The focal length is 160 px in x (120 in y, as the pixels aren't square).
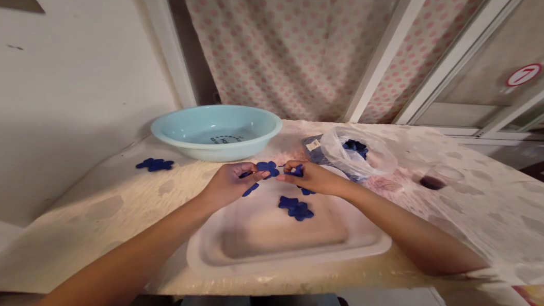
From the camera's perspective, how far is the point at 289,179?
27.6 cm

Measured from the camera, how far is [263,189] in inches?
14.88

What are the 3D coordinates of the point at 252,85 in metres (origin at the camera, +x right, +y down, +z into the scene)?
(-0.092, -0.428, 0.754)

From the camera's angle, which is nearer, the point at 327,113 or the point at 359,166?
the point at 359,166

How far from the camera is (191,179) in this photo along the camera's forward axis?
1.332 ft

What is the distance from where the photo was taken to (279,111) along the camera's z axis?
0.852 meters

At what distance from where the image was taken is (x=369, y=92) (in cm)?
66.8

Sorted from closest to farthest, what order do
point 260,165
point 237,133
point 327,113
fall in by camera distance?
point 260,165 → point 237,133 → point 327,113

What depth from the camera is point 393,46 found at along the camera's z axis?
53.2 cm

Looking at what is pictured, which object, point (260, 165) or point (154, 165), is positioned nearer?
point (260, 165)

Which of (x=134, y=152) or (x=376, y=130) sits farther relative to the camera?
(x=376, y=130)

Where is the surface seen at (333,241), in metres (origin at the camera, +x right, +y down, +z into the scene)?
(0.108, 0.205, 0.290)

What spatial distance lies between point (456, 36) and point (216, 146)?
40.12 inches

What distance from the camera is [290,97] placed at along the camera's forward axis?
2.672 feet

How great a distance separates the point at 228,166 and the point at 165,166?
28.5cm

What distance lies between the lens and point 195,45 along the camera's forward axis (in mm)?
632

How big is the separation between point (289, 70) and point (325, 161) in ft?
1.992

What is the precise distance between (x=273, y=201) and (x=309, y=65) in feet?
2.417

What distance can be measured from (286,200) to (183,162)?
31.3 centimetres

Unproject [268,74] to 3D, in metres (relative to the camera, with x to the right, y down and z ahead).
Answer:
(-0.015, -0.475, 0.707)

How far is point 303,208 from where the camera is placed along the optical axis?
1.073 ft

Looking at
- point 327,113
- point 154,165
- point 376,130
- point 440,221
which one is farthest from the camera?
point 327,113

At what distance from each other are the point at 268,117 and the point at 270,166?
0.312 meters
